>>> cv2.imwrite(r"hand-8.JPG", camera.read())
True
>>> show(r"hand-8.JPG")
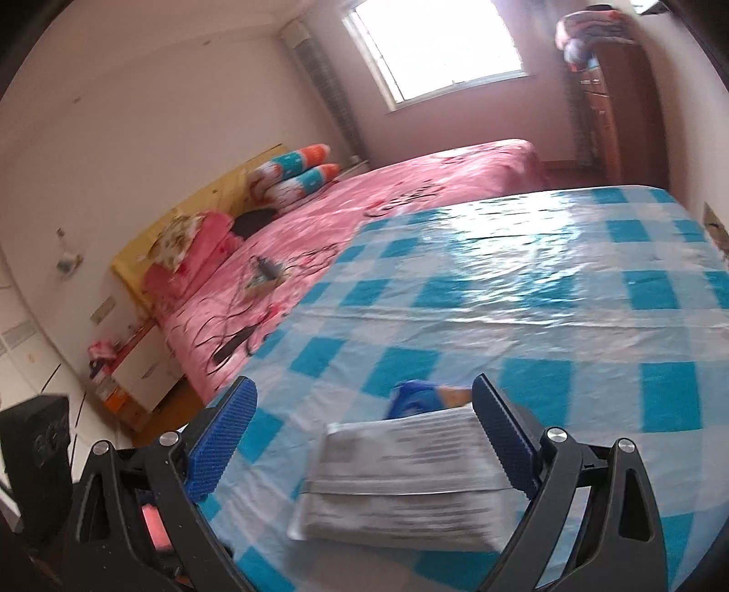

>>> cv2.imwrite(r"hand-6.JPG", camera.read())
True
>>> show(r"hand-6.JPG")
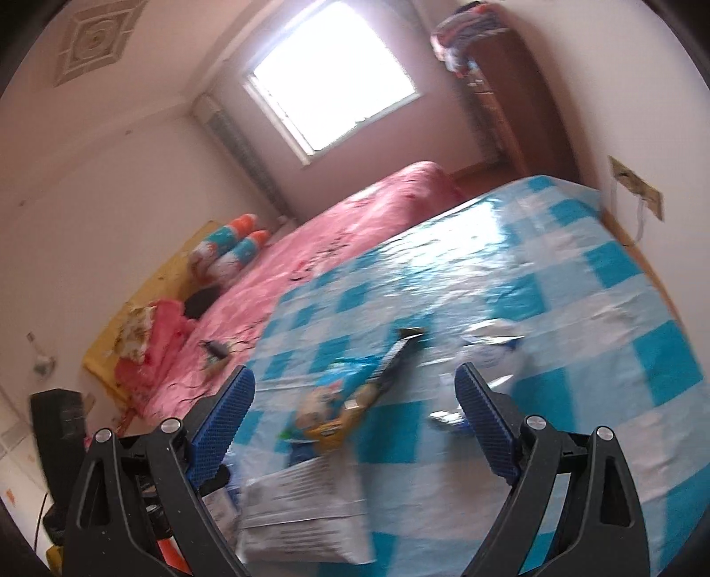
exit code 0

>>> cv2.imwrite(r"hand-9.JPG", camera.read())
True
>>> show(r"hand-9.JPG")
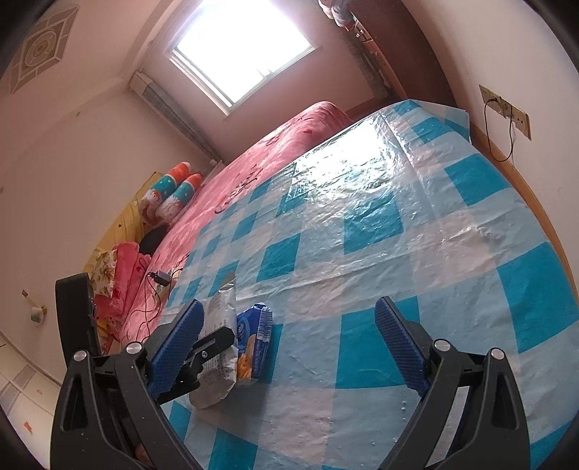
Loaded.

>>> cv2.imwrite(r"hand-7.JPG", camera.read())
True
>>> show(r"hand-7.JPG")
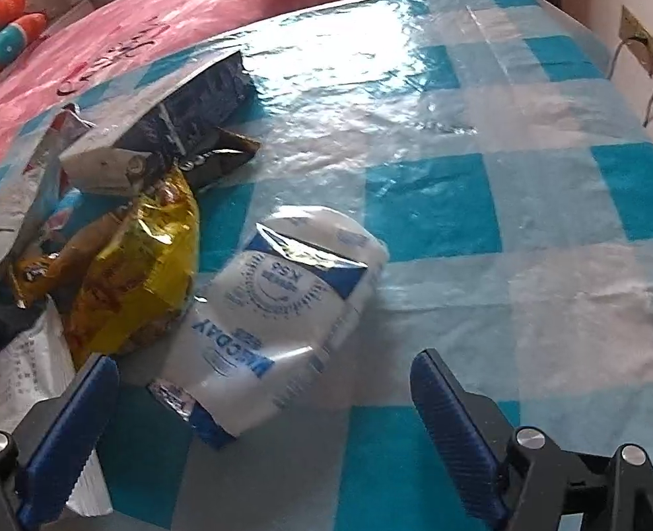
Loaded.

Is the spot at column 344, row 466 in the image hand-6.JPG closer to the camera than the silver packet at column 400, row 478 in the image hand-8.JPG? No.
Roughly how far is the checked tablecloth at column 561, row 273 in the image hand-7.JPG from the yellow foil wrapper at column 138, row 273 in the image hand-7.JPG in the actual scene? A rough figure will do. About 164 millimeters.
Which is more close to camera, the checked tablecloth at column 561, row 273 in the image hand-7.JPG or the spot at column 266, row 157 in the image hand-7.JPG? The checked tablecloth at column 561, row 273 in the image hand-7.JPG.
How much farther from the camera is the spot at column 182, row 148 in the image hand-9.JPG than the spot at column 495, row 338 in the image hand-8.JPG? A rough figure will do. 2554 millimeters.
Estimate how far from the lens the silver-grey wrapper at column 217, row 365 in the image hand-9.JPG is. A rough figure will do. About 161 millimeters.
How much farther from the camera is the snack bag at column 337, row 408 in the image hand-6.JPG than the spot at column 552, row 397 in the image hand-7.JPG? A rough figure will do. 99 millimeters.
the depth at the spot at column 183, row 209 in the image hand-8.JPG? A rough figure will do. About 1839 millimeters.
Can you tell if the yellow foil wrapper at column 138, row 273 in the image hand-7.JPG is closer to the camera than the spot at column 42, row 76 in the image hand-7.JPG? Yes.
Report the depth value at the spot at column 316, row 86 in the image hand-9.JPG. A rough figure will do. About 2030 millimeters.
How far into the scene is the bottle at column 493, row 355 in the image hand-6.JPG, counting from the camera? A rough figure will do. About 175 millimeters.
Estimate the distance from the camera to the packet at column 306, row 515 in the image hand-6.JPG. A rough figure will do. About 145 millimeters.
